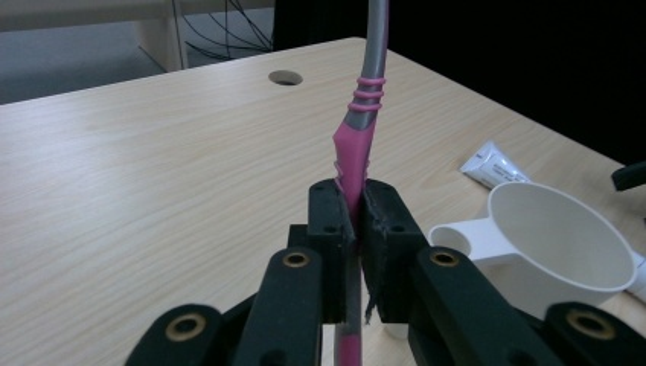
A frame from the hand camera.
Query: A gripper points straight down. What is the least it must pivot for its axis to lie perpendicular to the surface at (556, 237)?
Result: Roughly 74°
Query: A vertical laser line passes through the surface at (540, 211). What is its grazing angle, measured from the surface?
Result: Roughly 12°
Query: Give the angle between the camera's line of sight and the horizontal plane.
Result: Roughly 42°
